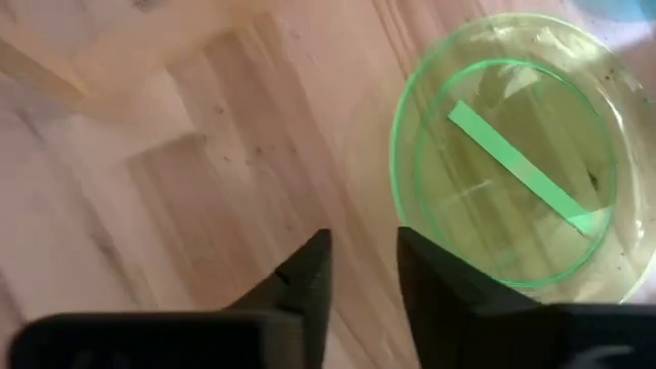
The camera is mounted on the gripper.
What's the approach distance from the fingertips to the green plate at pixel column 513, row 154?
7.8 cm
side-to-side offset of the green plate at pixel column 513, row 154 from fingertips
right 8.6 cm
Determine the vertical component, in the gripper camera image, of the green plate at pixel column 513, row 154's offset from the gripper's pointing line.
up 0.8 cm
